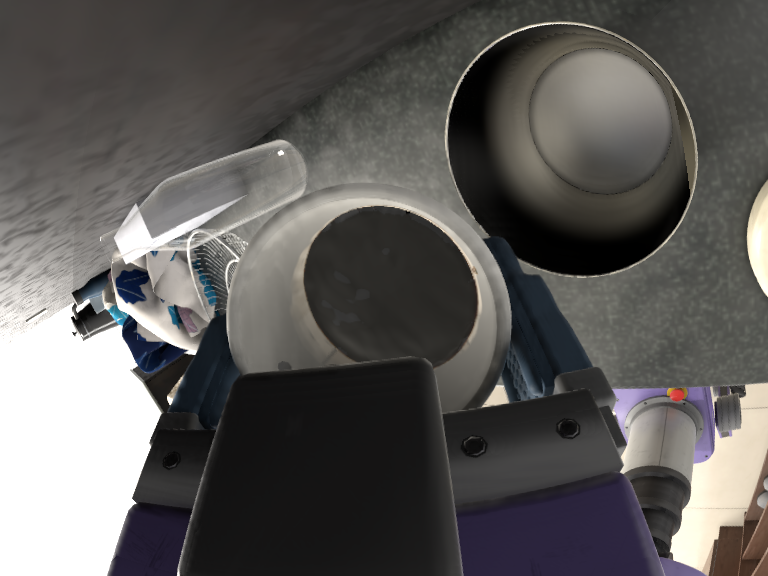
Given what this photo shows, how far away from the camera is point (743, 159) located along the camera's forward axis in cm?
17.3

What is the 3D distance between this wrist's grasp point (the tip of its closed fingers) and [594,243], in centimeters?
11.4

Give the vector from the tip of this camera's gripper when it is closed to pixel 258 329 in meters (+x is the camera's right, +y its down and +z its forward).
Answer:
(-0.037, 0.015, -0.036)

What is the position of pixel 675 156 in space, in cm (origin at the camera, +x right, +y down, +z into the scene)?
(16.0, -7.2, 16.8)

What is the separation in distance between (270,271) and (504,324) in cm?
7.4

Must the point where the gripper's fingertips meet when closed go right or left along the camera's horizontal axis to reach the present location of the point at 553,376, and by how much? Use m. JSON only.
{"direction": "right", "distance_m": 0.044}

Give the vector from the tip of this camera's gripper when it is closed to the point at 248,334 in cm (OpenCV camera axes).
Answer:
(-3.8, 1.6, -4.4)

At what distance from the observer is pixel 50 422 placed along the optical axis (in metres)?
2.087

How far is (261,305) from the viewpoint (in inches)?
4.90

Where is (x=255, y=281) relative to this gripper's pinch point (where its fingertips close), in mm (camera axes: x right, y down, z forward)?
(-35, 0, -44)

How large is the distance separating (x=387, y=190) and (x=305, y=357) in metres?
0.079

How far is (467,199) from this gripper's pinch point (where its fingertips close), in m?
0.060

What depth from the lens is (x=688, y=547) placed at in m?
1.230

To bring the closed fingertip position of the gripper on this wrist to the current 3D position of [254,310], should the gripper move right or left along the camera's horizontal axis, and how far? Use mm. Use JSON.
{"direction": "left", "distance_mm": 37}

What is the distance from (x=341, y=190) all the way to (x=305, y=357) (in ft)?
0.246

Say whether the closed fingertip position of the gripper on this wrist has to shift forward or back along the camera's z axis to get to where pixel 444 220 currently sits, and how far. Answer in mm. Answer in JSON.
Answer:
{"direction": "back", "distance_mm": 61}

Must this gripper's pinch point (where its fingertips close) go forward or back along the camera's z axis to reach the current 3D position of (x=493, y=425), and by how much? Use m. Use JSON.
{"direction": "back", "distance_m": 0.090}

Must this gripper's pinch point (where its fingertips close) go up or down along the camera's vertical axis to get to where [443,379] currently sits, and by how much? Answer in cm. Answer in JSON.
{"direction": "down", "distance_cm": 3.4}

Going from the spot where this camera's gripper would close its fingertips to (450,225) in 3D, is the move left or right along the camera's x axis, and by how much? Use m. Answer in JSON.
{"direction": "right", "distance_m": 0.020}

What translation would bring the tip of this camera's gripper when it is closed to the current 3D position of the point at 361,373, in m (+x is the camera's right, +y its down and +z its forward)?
(0.000, 0.014, -0.104)
